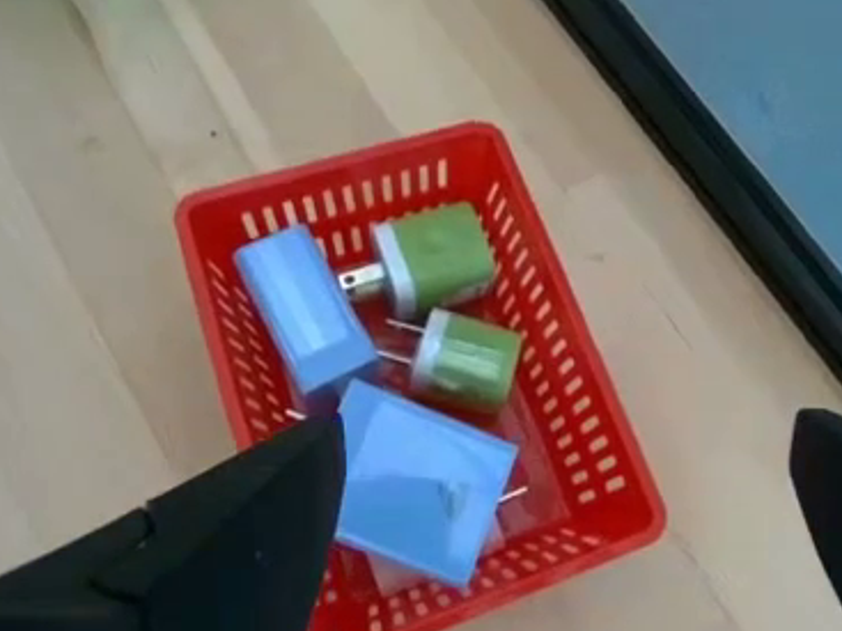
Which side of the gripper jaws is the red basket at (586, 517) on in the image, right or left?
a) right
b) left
a
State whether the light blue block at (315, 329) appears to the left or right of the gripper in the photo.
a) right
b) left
b
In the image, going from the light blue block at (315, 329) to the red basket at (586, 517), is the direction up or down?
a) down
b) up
a
